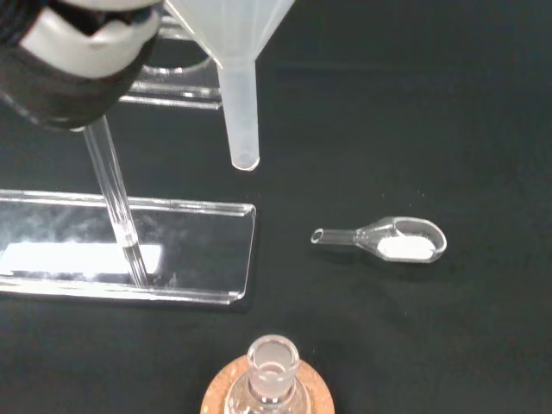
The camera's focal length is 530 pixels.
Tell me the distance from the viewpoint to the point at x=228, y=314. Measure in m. Its depth is about 0.384 m.
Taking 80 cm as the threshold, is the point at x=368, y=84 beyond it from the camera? No.
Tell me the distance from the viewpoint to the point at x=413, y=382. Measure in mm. Roughly 352 mm.
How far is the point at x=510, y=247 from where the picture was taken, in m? About 0.434 m.
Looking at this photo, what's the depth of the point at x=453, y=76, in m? I'd estimate 0.609 m.
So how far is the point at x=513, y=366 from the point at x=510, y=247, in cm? ~10.9 cm
